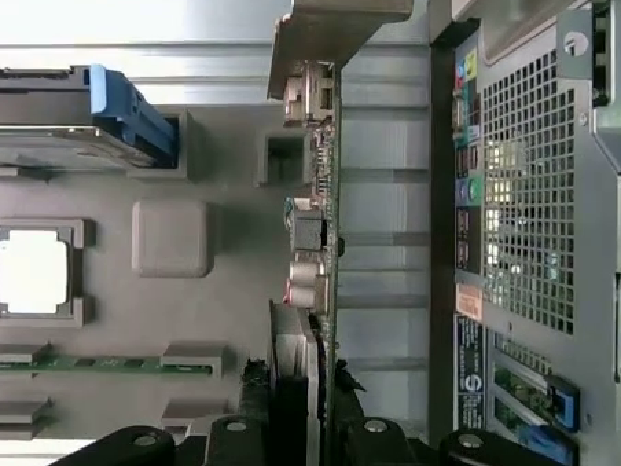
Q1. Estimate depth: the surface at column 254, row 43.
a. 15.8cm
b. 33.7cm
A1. b. 33.7cm

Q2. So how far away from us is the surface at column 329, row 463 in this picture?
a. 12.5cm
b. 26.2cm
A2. a. 12.5cm

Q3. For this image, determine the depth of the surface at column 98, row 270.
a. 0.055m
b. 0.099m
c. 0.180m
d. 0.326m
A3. d. 0.326m

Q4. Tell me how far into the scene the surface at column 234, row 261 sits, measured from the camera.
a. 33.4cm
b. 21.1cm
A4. a. 33.4cm

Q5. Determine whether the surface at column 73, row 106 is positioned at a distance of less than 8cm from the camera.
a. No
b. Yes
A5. a. No

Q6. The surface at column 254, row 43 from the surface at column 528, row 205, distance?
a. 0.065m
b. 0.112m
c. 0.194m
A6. c. 0.194m

